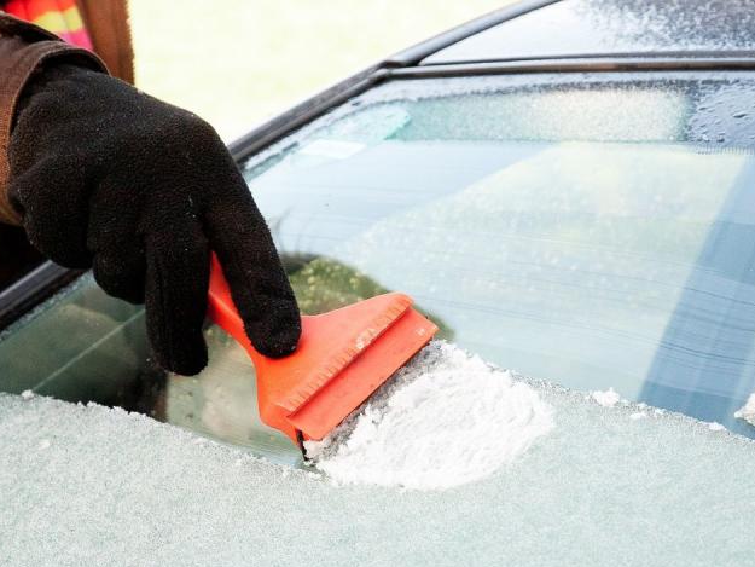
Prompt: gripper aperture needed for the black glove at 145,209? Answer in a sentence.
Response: It measures about 95 mm.

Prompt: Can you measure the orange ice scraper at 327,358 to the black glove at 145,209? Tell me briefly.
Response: 110 mm

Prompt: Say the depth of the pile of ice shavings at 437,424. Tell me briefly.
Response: Approximately 580 mm.

